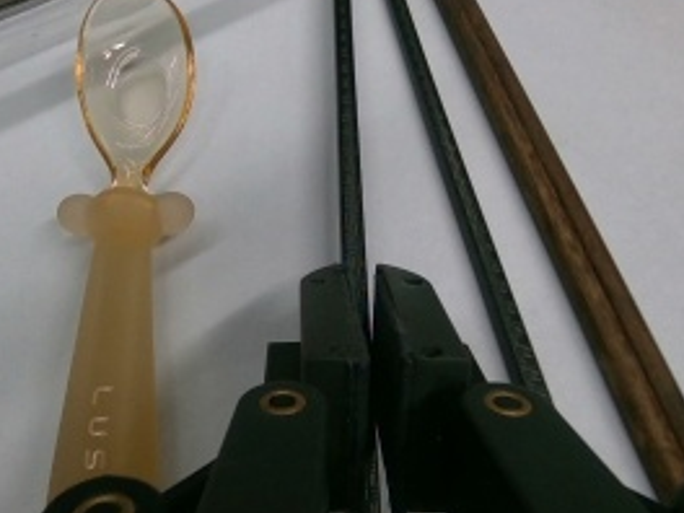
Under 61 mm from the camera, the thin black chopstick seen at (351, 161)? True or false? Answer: False
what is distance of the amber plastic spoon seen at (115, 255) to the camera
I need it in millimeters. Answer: About 113 mm
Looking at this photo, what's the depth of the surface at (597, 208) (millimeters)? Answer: About 147 mm
